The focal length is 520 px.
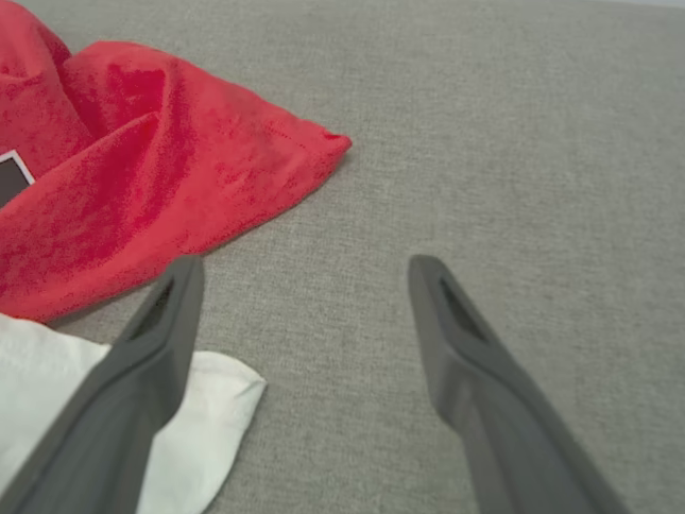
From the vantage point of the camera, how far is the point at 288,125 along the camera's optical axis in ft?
0.80

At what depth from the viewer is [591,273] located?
217 mm

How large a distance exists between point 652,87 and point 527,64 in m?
0.07

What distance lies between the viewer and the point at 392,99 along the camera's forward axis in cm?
27.5

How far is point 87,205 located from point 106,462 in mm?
164

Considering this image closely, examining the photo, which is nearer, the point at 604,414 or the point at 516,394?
the point at 516,394

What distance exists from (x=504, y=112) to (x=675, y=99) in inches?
3.97

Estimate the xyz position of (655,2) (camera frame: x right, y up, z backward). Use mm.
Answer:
(318, 259, -534)

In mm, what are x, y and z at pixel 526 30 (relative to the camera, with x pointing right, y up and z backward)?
(116, 144, -332)

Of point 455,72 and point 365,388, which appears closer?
point 365,388

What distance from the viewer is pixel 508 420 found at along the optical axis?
0.08 m

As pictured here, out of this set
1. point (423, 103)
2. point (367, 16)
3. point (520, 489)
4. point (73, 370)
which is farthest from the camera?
point (367, 16)

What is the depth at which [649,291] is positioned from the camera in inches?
8.41

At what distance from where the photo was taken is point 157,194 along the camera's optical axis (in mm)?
216

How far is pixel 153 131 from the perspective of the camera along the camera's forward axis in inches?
8.88

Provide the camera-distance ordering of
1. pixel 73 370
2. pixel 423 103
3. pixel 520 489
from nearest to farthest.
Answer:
pixel 520 489 < pixel 73 370 < pixel 423 103

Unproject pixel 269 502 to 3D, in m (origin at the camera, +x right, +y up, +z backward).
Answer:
(-0.023, -0.077, -0.163)

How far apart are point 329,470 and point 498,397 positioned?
10.6 centimetres

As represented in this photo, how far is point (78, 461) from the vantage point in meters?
0.06

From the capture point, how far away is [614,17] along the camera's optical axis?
1.165 feet

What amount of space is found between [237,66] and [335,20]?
0.08 meters

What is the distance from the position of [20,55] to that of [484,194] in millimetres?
224

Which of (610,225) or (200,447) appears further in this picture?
(610,225)
